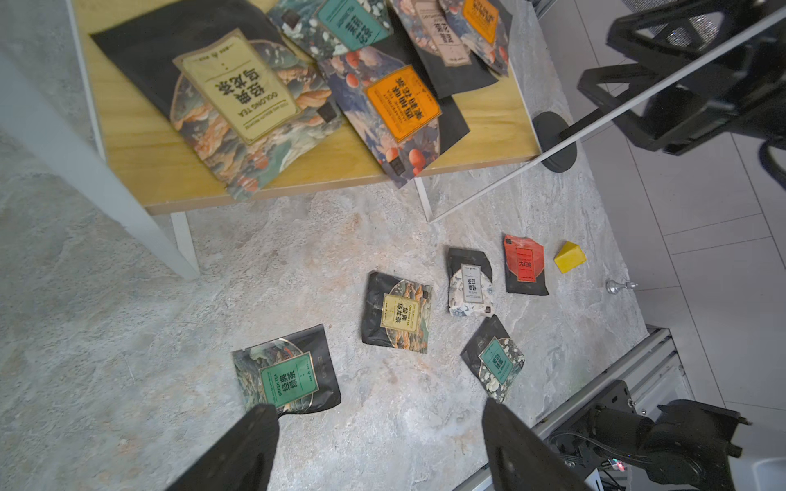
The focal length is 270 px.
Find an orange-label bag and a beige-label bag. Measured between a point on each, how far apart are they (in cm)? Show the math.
Orange-label bag: pixel (402, 104), depth: about 17.0 cm
Beige-label bag: pixel (238, 84), depth: about 13.4 cm
Gap across the image: about 8.4 cm
Depth gap = 17.0 - 13.4 = 3.6 cm
Distance = sqrt(gap across the image^2 + depth gap^2) = sqrt(8.4^2 + 3.6^2) = 9.1 cm
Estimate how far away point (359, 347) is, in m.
0.30
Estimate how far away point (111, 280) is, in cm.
22.8
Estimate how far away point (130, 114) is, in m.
0.12
